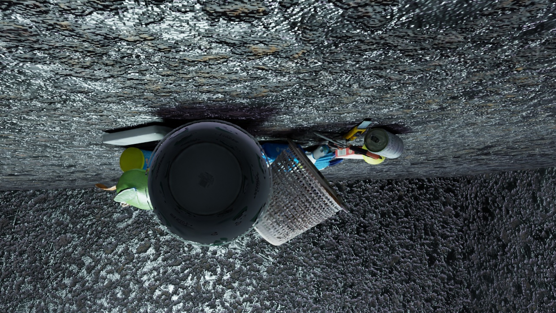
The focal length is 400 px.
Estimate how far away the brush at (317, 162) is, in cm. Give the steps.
Edge pixels: (302, 149), (319, 170)
Actual span parallel to the image plane ≈ 7.5 cm
Span in the image = √((319 - 302)² + (170 - 149)²) = 27 px
Distance from the camera = focal length · actual span / span in the image = 400 · 7.5 / 27 = 111.1 cm
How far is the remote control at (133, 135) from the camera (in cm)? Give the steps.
Edge pixels: (102, 141), (172, 129)
Actual span parallel to the image plane ≈ 14.0 cm
Span in the image = √((172 - 102)² + (141 - 129)²) = 71 px
Distance from the camera = focal length · actual span / span in the image = 400 · 14.0 / 71 = 78.9 cm
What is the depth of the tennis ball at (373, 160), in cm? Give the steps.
Edge pixels: (362, 146), (385, 159)
Actual span parallel to the image plane ≈ 6.8 cm
Span in the image = √((385 - 362)² + (159 - 146)²) = 26 px
Distance from the camera = focal length · actual span / span in the image = 400 · 6.8 / 26 = 104.6 cm
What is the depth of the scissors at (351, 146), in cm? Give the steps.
Edge pixels: (315, 134), (381, 157)
Actual span parallel to the image plane ≈ 16.8 cm
Span in the image = √((381 - 315)² + (157 - 134)²) = 70 px
Distance from the camera = focal length · actual span / span in the image = 400 · 16.8 / 70 = 96.0 cm
